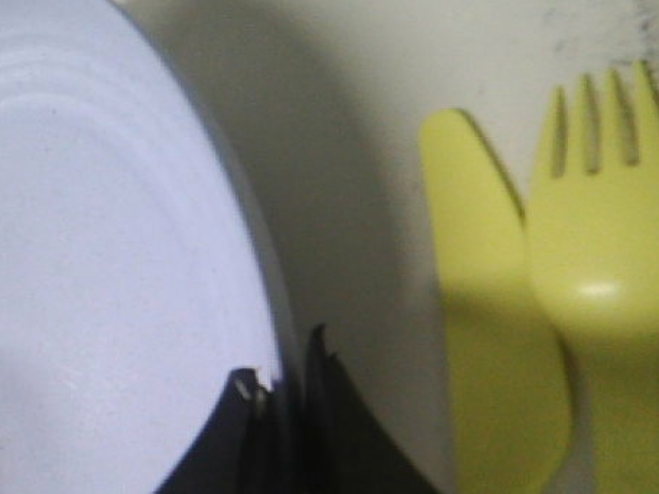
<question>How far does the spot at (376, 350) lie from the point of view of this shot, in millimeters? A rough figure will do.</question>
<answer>Close to 153 millimetres.</answer>
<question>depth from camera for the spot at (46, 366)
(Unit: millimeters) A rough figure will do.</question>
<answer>Maybe 181 millimetres.</answer>
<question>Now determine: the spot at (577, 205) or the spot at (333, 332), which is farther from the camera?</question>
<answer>The spot at (333, 332) is farther.</answer>
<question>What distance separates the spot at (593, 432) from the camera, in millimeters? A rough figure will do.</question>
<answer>122 millimetres from the camera.</answer>
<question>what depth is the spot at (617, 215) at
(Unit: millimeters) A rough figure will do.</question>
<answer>The spot at (617, 215) sits about 123 millimetres away.</answer>
